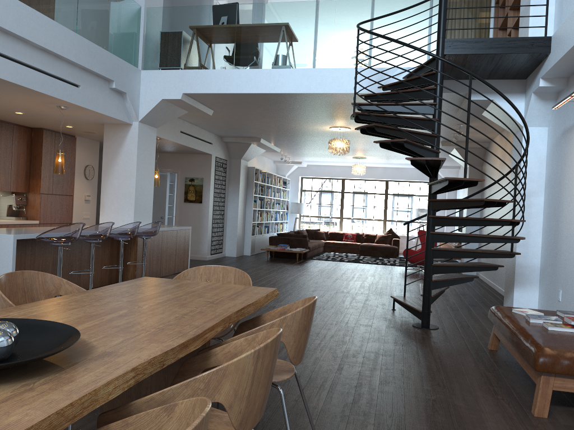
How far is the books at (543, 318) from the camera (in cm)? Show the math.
Edge pixels: (525, 318), (562, 320)
Physical size ≈ 30.5 cm
Size in pixels = √((562 − 525)² + (320 − 318)²) = 37 px
Focal length ≈ 500 px
Distance = focal length × physical size / size in pixels = 500 × 30.5 / 37 = 412.2 cm
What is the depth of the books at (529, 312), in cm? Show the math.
Edge pixels: (512, 311), (542, 312)
Physical size ≈ 26.8 cm
Size in pixels = √((542 − 512)² + (312 − 311)²) = 30 px
Distance = focal length × physical size / size in pixels = 500 × 26.8 / 30 = 446.7 cm
